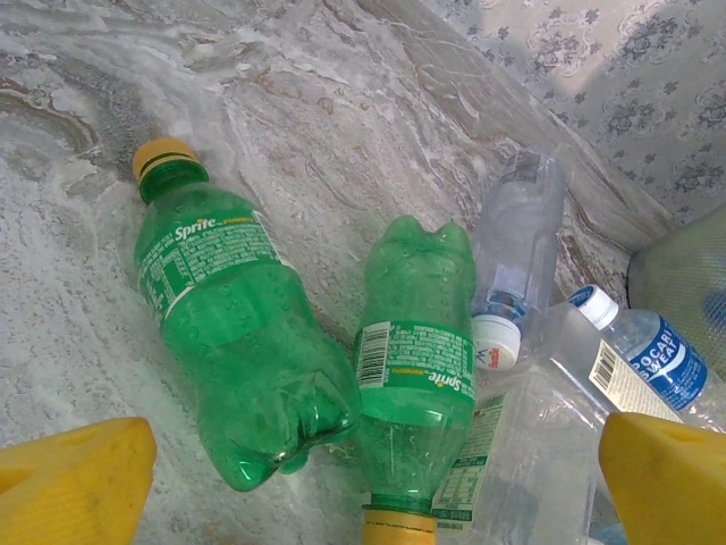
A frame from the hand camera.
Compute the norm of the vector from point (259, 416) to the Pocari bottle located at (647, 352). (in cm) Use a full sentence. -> The 3D distance between point (259, 416) and the Pocari bottle located at (647, 352) comes to 25.3cm.
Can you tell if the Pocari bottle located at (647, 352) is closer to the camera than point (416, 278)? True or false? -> false
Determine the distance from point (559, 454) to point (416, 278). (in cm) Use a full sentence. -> The segment joining point (559, 454) and point (416, 278) has a length of 11.3cm.
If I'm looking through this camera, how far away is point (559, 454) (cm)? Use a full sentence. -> The z-distance from the camera to point (559, 454) is 21.9cm.
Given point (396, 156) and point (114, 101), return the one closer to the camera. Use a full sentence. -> Of point (396, 156) and point (114, 101), the camera is closer to point (114, 101).
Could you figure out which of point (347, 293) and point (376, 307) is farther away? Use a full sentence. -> Depth comparison of point (347, 293) and point (376, 307): the farther is point (347, 293).
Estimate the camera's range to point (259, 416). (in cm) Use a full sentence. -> The depth of point (259, 416) is 14.9cm.
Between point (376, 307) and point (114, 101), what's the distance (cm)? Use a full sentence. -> Going straight from point (376, 307) to point (114, 101) covers 18.2cm.
